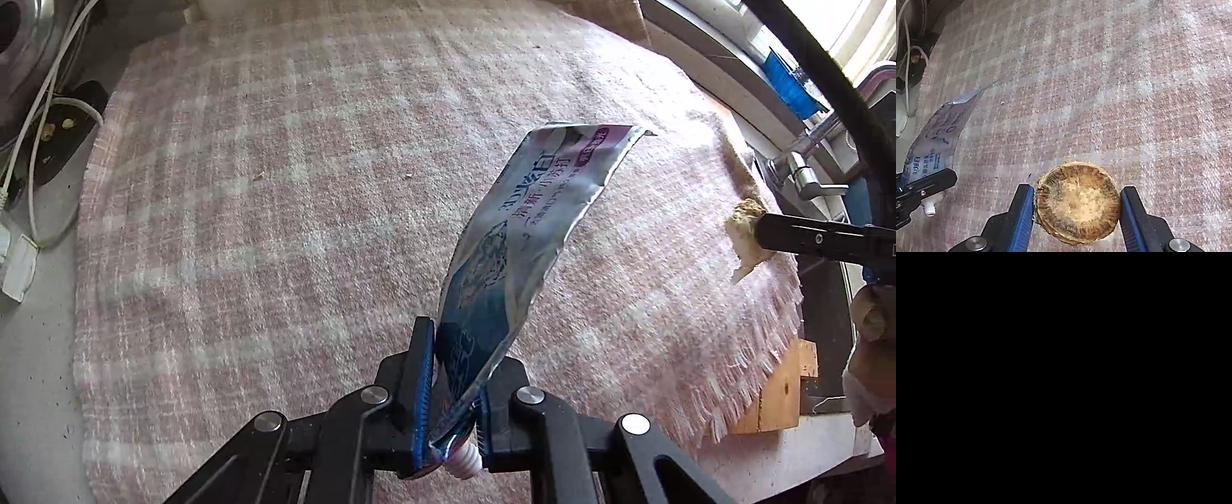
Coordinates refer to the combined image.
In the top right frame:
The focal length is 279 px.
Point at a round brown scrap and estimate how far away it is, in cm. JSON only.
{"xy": [1078, 207], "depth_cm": 11.7}
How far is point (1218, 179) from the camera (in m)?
0.140
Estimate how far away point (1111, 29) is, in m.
0.252
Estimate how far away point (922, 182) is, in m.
0.226
